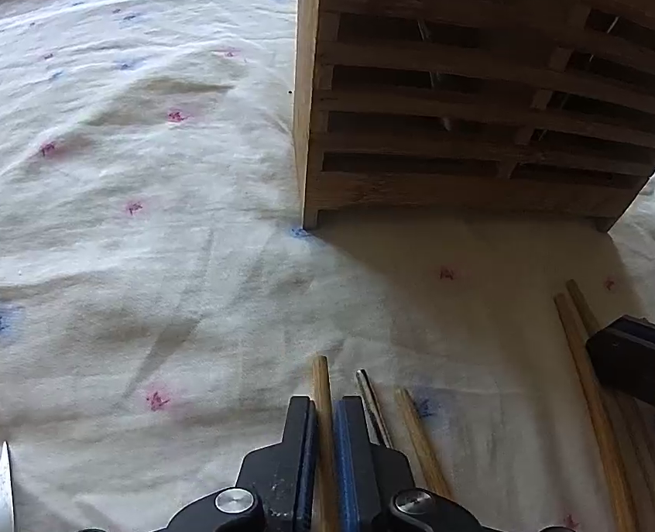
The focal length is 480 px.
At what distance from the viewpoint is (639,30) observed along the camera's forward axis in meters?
0.11

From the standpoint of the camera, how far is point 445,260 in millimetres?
167

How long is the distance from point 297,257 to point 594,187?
0.12 metres

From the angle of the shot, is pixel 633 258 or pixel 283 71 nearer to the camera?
pixel 633 258

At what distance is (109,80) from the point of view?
210 millimetres

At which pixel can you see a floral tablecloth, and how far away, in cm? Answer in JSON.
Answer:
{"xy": [34, 167], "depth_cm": 17.2}

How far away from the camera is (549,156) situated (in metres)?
0.15

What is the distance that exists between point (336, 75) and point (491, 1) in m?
0.05

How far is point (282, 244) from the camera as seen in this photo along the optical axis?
0.16m

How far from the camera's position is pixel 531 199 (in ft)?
0.56

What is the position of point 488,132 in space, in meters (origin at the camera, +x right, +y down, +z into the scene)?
(0.051, -0.043, 0.143)

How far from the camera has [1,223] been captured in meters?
0.15

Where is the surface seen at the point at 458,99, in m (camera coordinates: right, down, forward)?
(0.038, -0.049, 0.130)

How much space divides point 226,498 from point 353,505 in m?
0.02

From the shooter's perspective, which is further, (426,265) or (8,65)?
(8,65)

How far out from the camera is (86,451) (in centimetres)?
11.3

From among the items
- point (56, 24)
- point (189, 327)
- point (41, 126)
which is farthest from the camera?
point (56, 24)

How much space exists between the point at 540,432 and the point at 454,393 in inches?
1.24
